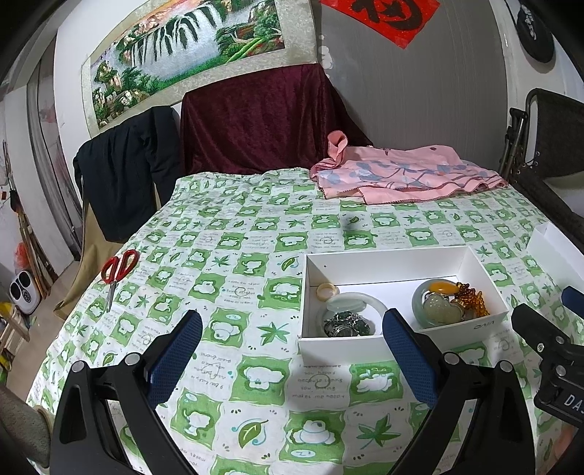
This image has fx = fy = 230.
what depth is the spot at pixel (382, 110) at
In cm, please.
About 61.5 cm
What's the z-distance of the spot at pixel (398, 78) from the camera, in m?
About 0.530 m
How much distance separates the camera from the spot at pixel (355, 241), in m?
About 0.299 m
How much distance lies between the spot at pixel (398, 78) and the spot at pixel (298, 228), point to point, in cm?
About 67.3 cm
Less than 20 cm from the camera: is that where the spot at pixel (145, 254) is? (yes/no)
No
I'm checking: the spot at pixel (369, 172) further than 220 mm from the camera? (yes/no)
Yes
